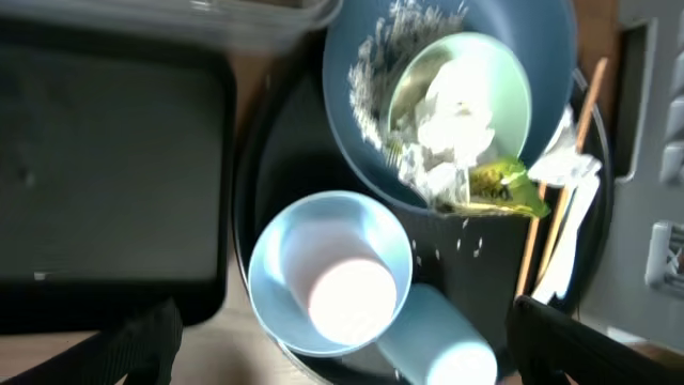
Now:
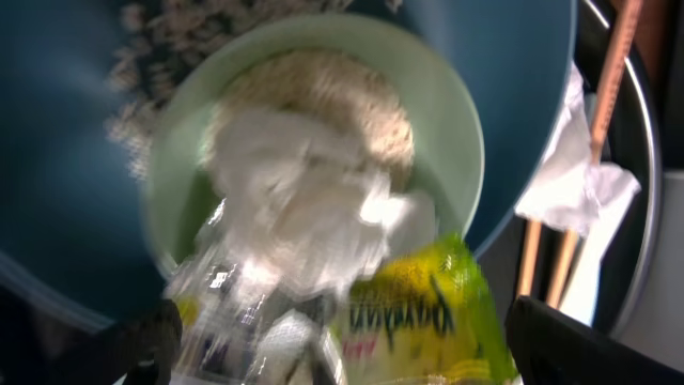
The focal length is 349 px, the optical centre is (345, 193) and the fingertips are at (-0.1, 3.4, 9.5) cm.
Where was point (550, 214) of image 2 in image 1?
[553, 178]
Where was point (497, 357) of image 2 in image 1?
[536, 207]
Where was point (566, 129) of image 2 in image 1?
[563, 134]
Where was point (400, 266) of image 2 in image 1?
[483, 170]
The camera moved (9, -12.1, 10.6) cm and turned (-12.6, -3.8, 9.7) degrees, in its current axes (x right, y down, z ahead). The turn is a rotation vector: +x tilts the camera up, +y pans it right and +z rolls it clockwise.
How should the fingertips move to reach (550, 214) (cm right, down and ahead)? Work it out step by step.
Match in image 1: (553, 178)
Lens distortion: small
Without the rotation = (553, 178) rotated by (12.6, 3.8, -9.7) degrees = (584, 56)
Parallax in y = 56 - 214 = -158 px
Pixels from centre = 56 - 193 = -137 px
Depth = (focal length * move down - pixels from centre * move ahead) / parallax = (349 * (-12.1) - (-137) * 10.6) / (-158) = (-4222.9 - (-1452.2)) / (-158) = -2770.7 / (-158) = 17.5 cm
Right of the camera = (x - centre x) * depth / focal length = (550 - 345) * 17.5 / 349 = 10.3 cm
Down from the camera = (y - centre y) * depth / focal length = (214 - 193) * 17.5 / 349 = 1.1 cm
From the fingertips = (right, down, depth) - fingertips = (10.3, 1.1, 17.5) - (-0.1, 3.4, 9.5) = (10.4, -2.3, 8.0) cm
Between the fingers? no
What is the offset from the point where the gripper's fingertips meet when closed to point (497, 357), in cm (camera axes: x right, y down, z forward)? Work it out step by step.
Match in image 1: (536, 207)
Lens distortion: small
Without the rotation = (536, 207) rotated by (12.6, 3.8, -9.7) degrees = (566, 92)
Parallax in y = 92 - 357 = -265 px
Pixels from centre = 92 - 193 = -101 px
Depth = (focal length * move down - pixels from centre * move ahead) / parallax = (349 * (-12.1) - (-101) * 10.6) / (-265) = (-4222.9 - (-1070.6)) / (-265) = -3152.3 / (-265) = 11.9 cm
Right of the camera: about 5.3 cm
Down from the camera: about 5.7 cm
From the fingertips = (right, down, depth) - fingertips = (5.3, 5.7, 11.9) - (-0.1, 3.4, 9.5) = (5.4, 2.3, 2.4) cm
Between the fingers? no
